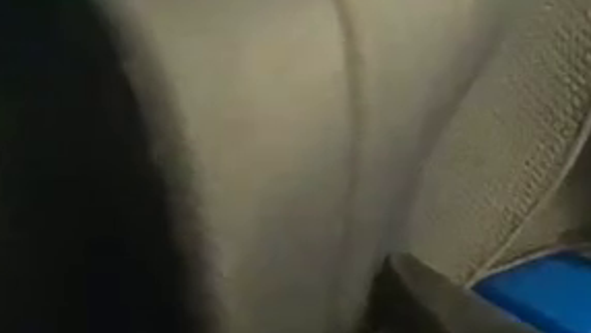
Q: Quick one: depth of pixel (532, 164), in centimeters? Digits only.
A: 15.6
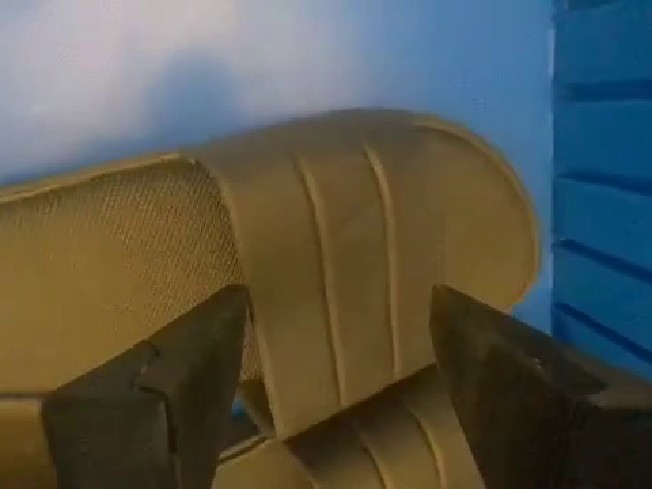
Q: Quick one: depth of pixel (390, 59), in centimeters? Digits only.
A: 15.0
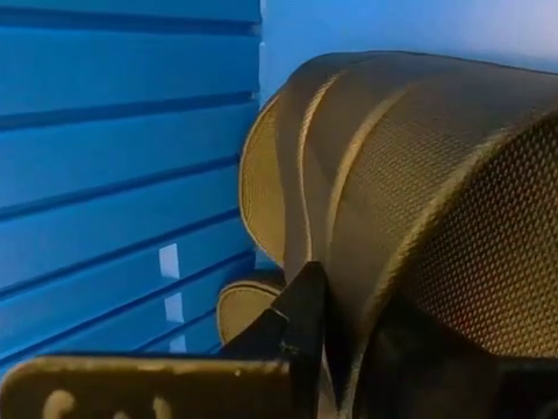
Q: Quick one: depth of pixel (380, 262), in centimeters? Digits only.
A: 7.2
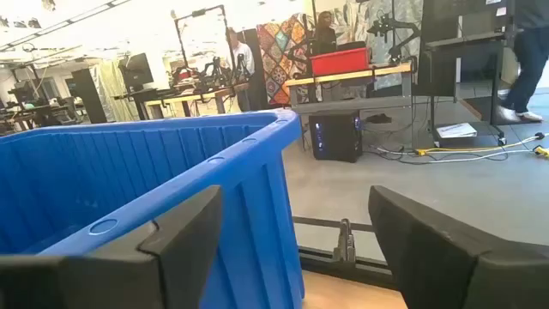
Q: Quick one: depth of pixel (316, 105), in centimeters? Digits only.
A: 306.3
